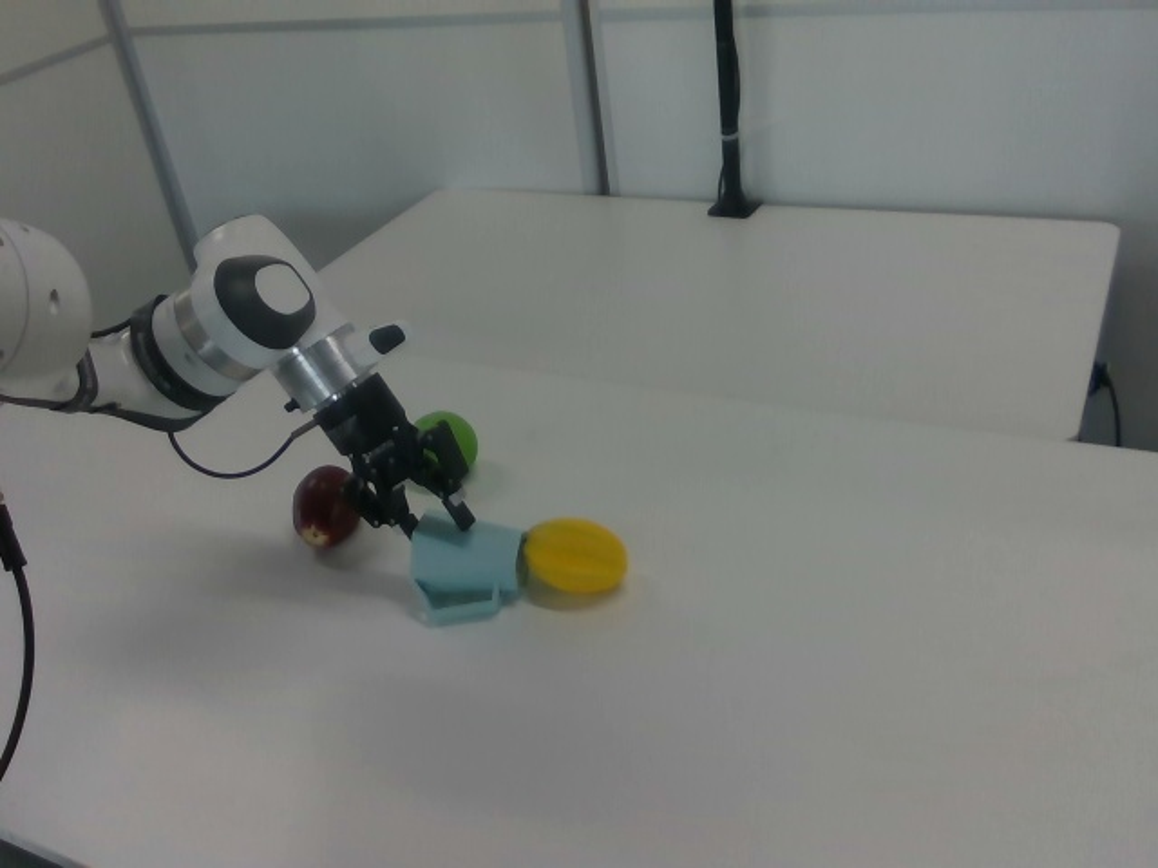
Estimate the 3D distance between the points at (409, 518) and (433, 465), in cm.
6.7
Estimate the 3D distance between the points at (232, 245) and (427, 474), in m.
0.272
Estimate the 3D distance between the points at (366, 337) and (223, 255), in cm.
14.8
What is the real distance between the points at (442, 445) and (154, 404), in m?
0.253
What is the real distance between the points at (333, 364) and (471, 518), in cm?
19.6
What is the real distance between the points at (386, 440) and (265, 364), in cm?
14.8
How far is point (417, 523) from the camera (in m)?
1.095
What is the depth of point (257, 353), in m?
0.919
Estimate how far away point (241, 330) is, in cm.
90.1
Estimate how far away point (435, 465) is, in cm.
106.0
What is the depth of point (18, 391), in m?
0.770
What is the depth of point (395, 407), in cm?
104.1
